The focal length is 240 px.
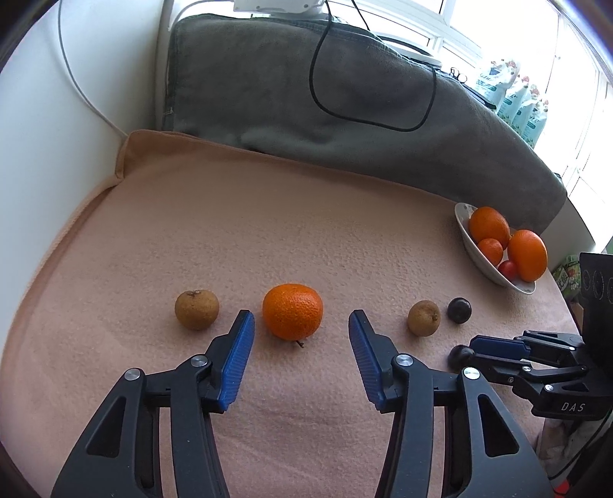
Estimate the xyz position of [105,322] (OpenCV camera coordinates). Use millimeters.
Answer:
(-130, 45, 111)

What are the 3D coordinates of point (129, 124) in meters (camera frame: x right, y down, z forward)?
(-0.211, -0.159, 0.197)

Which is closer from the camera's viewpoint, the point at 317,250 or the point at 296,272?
the point at 296,272

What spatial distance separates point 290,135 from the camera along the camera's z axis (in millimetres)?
270

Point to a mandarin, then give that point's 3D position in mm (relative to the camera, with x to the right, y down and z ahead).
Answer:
[292,311], at (-5, 32, 128)

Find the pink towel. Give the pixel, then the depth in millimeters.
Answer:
(230, 230), 195 millimeters

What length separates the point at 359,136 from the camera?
10.28 inches

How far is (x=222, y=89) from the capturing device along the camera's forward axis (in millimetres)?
227

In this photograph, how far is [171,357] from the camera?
113 mm

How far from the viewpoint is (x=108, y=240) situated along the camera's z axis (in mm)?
153

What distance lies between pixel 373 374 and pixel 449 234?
0.281 meters

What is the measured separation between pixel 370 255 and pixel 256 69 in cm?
24.9

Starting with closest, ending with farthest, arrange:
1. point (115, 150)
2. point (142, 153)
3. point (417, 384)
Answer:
point (417, 384) < point (115, 150) < point (142, 153)

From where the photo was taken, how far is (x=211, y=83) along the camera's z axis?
219 millimetres

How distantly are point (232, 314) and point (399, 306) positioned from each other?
0.131m

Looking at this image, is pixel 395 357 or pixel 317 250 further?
pixel 317 250

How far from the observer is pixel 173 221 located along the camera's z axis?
18.6 cm

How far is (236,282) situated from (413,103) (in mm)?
286

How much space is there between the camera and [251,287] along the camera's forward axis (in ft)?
0.535
